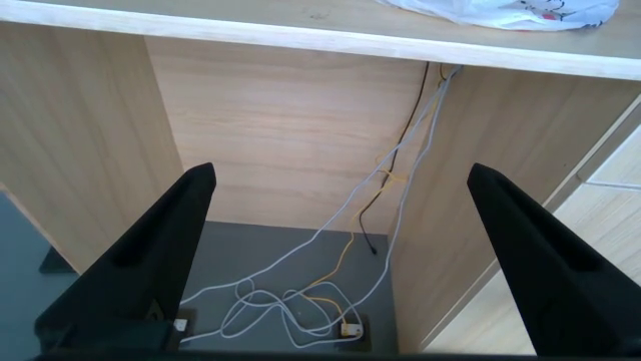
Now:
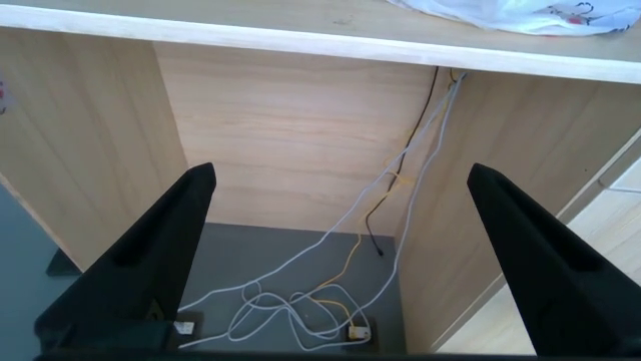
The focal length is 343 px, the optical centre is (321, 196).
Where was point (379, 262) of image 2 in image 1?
[372, 260]
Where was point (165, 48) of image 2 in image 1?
[156, 44]
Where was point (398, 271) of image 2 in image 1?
[389, 268]
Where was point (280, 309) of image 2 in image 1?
[273, 306]
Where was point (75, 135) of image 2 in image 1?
[65, 131]
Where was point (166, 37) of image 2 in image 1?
[147, 30]
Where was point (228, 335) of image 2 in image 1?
[221, 332]
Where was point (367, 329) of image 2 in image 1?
[359, 326]
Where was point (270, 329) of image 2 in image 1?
[263, 326]
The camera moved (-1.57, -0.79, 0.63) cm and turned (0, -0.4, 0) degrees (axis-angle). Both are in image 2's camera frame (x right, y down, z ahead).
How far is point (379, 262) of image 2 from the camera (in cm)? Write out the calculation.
In image 1: (372, 260)
Lens distortion: small
Without the rotation = (372, 260) rotated by (0, 0.4, 0) degrees = (374, 260)
Shift in x = 374 - 379 = -5 px, too small to triangulate
Depth ≈ 126.1 cm
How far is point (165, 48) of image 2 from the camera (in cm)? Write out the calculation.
In image 1: (156, 44)
Lens distortion: small
Without the rotation = (156, 44) rotated by (0, 0.4, 0) degrees = (159, 45)
Shift in x = 159 - 165 = -6 px, too small to triangulate
Depth ≈ 82.9 cm
